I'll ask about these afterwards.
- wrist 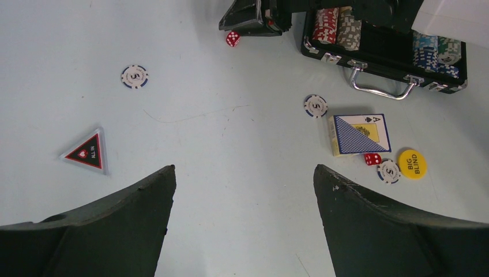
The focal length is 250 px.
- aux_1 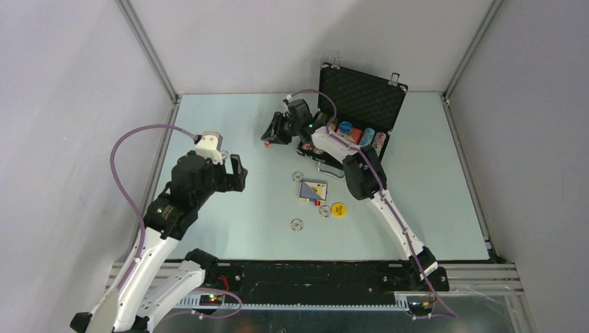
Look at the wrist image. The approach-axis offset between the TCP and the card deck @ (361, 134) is eighteen centimetres.
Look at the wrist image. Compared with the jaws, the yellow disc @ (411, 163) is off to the right.
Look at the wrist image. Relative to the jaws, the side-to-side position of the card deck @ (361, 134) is nineteen centimetres right.
